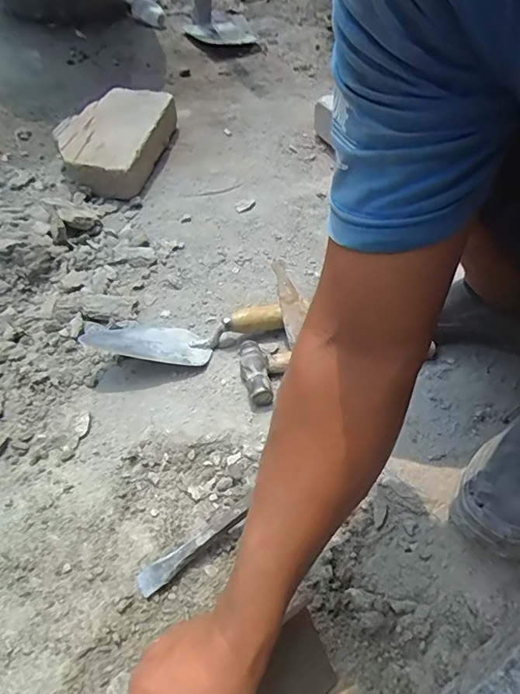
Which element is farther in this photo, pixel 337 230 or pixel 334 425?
pixel 334 425

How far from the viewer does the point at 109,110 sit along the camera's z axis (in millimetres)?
998

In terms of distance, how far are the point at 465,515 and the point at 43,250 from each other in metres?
0.682

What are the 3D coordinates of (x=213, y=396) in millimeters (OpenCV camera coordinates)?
(-57, 61, 587)

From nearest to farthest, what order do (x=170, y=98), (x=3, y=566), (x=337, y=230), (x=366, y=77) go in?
(x=366, y=77)
(x=337, y=230)
(x=3, y=566)
(x=170, y=98)

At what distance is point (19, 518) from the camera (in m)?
0.486

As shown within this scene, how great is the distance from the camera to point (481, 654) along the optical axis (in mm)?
401

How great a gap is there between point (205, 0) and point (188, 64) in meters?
0.279

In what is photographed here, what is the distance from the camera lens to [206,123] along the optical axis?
45.25 inches

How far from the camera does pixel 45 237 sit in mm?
774

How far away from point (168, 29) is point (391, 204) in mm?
1593

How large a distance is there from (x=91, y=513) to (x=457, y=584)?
0.369 meters

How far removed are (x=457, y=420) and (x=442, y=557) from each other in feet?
0.523

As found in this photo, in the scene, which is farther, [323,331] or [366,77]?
[323,331]

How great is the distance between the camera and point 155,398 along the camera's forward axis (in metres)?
0.587

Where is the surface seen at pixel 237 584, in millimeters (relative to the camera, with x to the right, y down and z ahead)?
(-16, 167, 331)

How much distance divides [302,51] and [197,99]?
1.485 ft

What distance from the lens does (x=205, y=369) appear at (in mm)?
617

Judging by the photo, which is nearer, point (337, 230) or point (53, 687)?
point (337, 230)

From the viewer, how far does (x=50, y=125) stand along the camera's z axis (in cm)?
118.6

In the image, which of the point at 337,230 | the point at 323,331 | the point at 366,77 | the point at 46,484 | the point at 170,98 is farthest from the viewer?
the point at 170,98

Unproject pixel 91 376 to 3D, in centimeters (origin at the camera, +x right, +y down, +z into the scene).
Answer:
(-21.8, 3.8, 61.2)

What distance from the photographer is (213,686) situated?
1.038 ft
